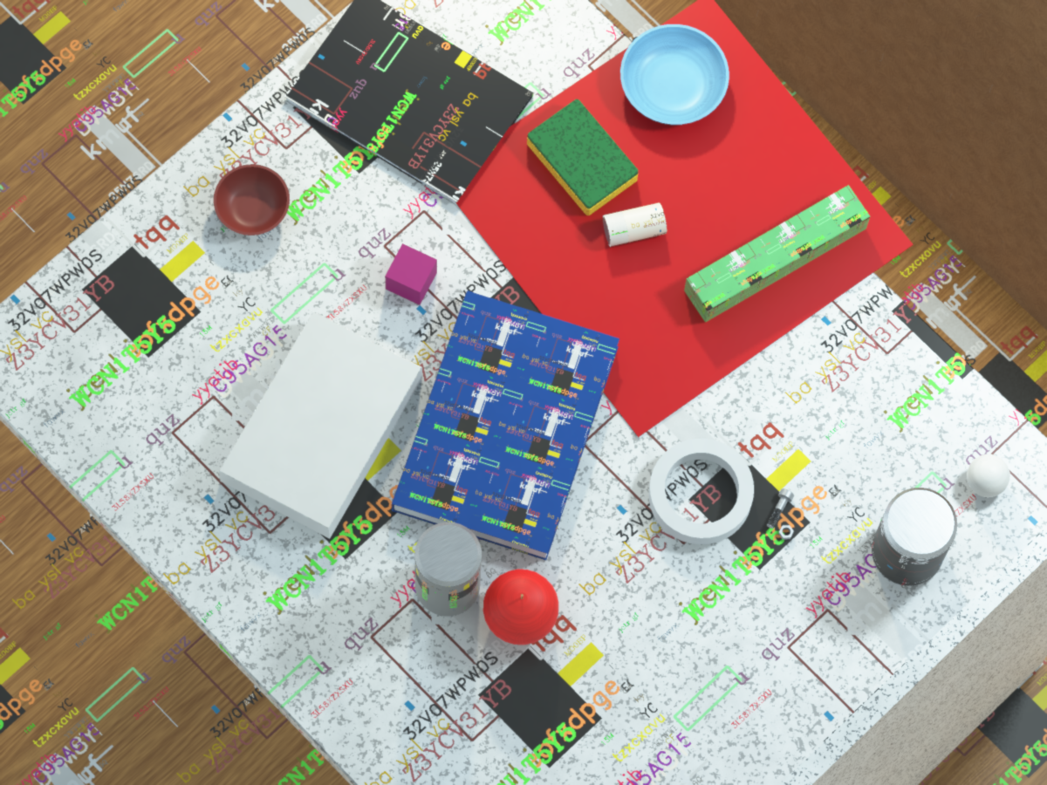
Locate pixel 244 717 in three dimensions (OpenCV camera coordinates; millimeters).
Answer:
(-328, 383, 4343)

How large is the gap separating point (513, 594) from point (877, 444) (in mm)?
424

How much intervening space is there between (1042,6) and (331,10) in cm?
108.3

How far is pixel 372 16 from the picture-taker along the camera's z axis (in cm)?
392.9

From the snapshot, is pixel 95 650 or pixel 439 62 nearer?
pixel 439 62

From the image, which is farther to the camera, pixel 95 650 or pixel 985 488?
pixel 95 650

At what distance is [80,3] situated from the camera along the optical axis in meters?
4.626

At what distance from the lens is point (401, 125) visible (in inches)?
153.15

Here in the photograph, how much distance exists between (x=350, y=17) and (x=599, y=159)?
313 mm

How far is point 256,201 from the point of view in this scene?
12.683ft

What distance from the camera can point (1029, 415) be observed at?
448.6 cm

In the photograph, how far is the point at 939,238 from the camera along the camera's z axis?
4.556 meters

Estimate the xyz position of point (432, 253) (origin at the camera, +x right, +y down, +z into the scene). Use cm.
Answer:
(-9.5, -14.6, 385.7)

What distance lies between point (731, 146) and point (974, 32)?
354 millimetres

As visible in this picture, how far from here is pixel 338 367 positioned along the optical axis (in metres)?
3.775

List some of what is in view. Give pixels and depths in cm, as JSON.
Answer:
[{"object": "box", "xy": [776, 253], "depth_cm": 382.4}, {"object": "bowl", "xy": [251, 200], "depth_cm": 386.6}]

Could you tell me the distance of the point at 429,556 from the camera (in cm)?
362.6
